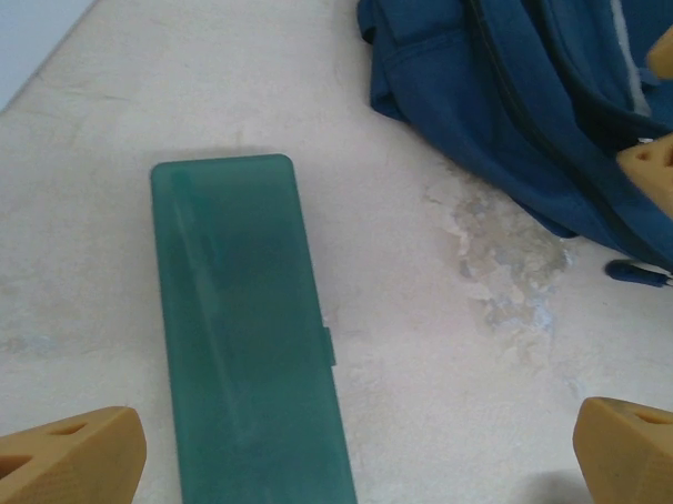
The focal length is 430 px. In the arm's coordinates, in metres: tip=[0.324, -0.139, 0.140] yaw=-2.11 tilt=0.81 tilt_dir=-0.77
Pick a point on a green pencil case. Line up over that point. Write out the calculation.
Green pencil case: pixel (250, 344)
Spot straight below the gripper: (300, 416)
Error right in the picture ≈ -0.023 m
Error up in the picture ≈ 0.029 m
Picture right, in the arm's axes = (cos(yaw), sin(yaw)) = (cos(-2.11), sin(-2.11)) = (-0.513, -0.858)
Picture up, in the arm's axes = (-sin(yaw), cos(yaw)) = (0.858, -0.513)
Move = error right × picture right + error up × picture up = -0.023 × (-0.513, -0.858) + 0.029 × (0.858, -0.513) = (0.037, 0.005) m
New position = tip + move = (0.324, -0.139) + (0.037, 0.005) = (0.361, -0.134) m
Distance to move = √(0.037² + 0.005²) = 0.037 m
Lined up before moving (within 0.02 m)? 0.037 ≥ 0.02, so no
